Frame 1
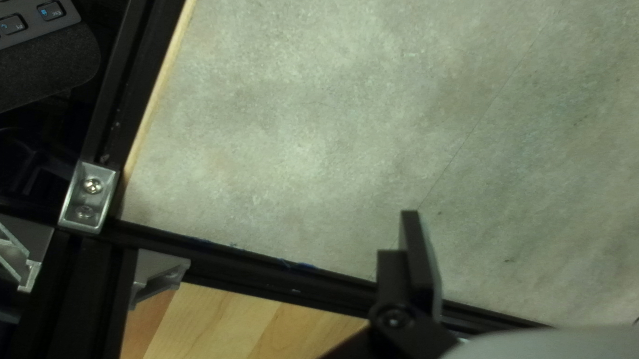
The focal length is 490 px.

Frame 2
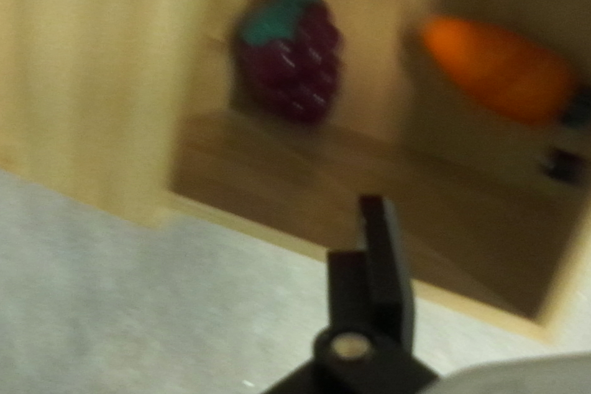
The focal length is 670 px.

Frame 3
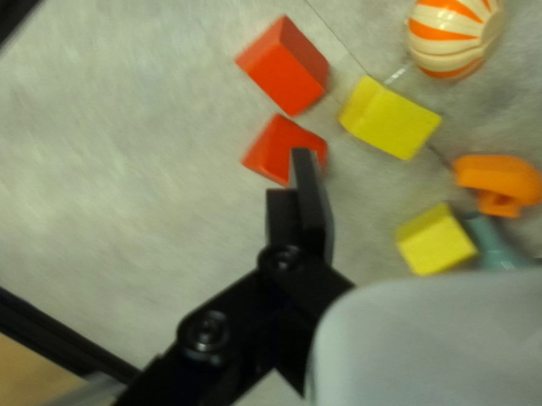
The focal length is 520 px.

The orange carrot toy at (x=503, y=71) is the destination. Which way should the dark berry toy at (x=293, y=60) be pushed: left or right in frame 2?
Right
